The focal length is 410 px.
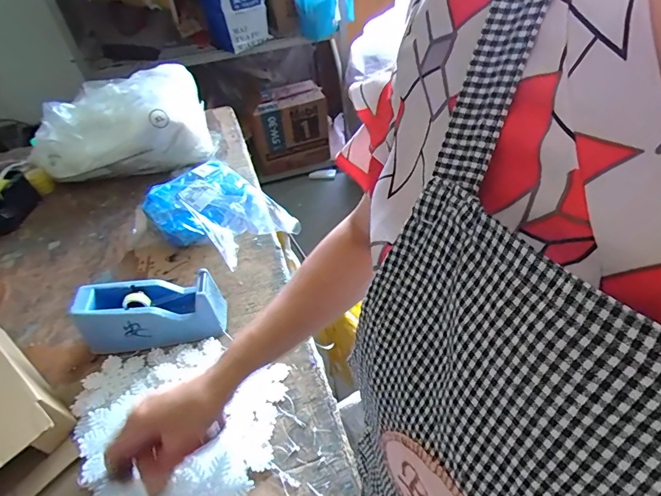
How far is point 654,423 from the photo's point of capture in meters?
0.112

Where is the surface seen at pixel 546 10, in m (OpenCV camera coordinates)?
(0.083, -0.092, 0.157)

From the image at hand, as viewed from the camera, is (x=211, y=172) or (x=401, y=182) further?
(x=211, y=172)

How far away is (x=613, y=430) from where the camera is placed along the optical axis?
0.117m

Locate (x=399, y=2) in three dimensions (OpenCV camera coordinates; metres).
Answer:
(0.292, -1.044, 1.733)

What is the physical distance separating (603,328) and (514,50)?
0.369 feet

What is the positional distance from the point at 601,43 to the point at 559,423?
0.416ft

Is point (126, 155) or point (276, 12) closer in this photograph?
point (126, 155)

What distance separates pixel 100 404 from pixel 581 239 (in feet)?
2.048

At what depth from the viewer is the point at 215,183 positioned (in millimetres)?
840

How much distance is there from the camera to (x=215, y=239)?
734 mm

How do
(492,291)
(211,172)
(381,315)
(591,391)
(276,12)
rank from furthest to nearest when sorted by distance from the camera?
(276,12), (211,172), (381,315), (492,291), (591,391)

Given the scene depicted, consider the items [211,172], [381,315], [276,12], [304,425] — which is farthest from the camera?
[276,12]

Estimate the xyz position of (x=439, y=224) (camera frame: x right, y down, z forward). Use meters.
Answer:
(0.048, -0.010, 0.182)

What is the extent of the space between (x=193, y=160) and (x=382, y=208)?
898mm

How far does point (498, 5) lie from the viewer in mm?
171

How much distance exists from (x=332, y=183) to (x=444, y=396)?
2100 mm

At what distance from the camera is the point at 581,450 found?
0.401 ft

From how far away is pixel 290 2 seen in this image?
1.743 m

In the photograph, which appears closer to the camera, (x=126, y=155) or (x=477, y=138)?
(x=477, y=138)

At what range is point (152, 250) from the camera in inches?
31.04

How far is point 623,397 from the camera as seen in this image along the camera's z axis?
0.378 feet

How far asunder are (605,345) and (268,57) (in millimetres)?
2594
